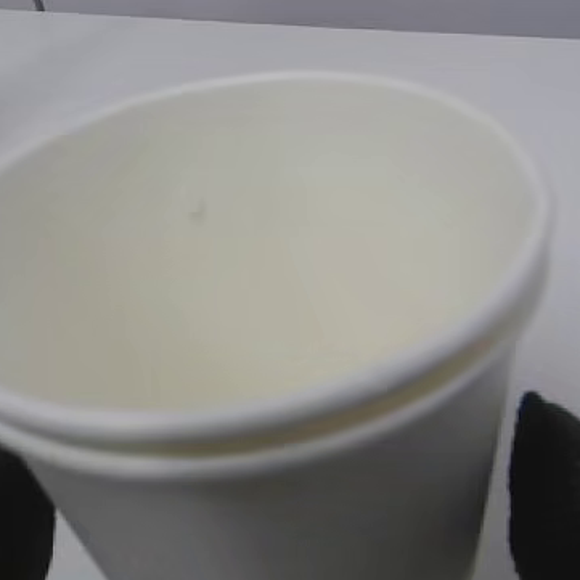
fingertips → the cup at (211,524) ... 4.2 centimeters
